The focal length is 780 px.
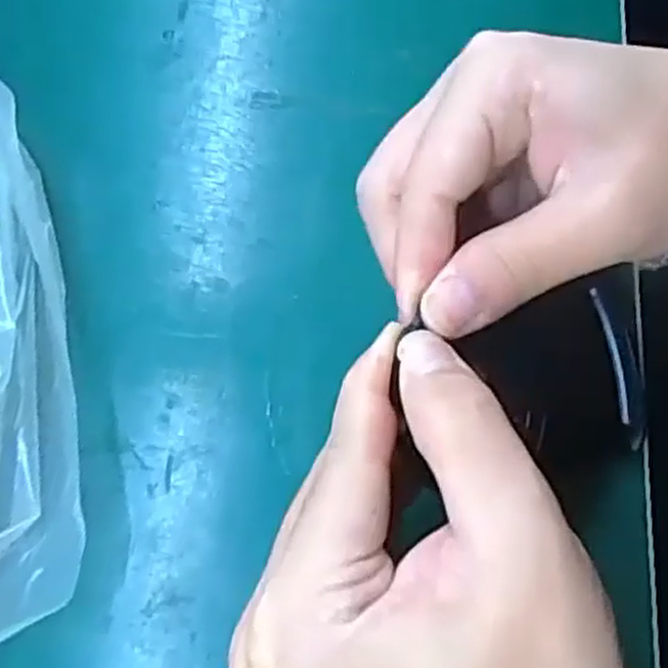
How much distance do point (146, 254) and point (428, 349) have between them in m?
0.128

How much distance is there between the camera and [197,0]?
0.297 metres

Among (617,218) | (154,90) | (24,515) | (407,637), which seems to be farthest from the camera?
(154,90)

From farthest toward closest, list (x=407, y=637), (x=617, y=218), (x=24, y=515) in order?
(x=24, y=515) → (x=617, y=218) → (x=407, y=637)

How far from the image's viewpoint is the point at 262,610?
16.8 centimetres

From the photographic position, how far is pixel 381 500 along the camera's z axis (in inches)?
7.10

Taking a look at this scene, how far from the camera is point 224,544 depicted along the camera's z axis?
0.257m

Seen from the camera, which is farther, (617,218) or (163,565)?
(163,565)

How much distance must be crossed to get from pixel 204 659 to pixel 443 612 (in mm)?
115

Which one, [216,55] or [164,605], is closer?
[164,605]

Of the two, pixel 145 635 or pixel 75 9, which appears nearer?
pixel 145 635

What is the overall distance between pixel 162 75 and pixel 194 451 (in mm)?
140

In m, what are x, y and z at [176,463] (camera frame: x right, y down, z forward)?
(-0.051, 0.041, 0.265)

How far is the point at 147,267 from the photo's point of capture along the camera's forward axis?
10.97 inches

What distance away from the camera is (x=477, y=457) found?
0.561ft

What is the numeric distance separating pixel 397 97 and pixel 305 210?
56mm

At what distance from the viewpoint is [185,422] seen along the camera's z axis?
0.267m

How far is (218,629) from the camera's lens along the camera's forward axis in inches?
9.97

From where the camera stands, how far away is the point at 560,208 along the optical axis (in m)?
0.193

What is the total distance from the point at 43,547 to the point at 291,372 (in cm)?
8.9

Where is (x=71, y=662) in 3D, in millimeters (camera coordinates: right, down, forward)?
(-79, 98, 256)

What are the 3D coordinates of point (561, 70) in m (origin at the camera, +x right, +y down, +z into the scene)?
(0.059, -0.068, 0.192)
